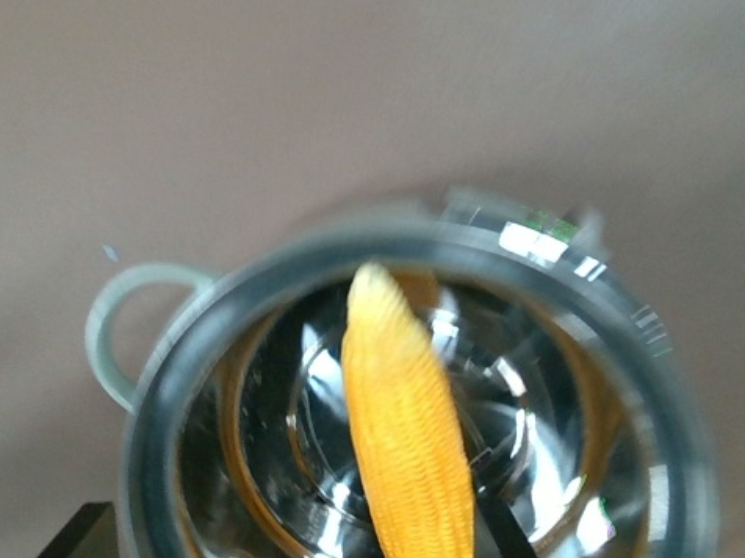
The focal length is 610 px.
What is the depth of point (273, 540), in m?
0.338
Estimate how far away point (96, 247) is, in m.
0.382
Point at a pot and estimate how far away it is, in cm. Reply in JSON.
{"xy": [650, 361], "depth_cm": 22.5}
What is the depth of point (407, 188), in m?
0.345
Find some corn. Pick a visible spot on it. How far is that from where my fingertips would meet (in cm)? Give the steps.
Where the fingertips would meet: at (299, 507), depth ≈ 16.4 cm
Corn: at (407, 441), depth ≈ 24.6 cm
Forward = object depth - fingertip depth = 24.6 - 16.4 = 8.2 cm
Right of the fingertips ≈ 3.9 cm
Down from the fingertips ≈ 0.3 cm
Distance = √(forward² + right² + down²) = √(8.2² + 3.9² + 0.3²) = 9.1 cm
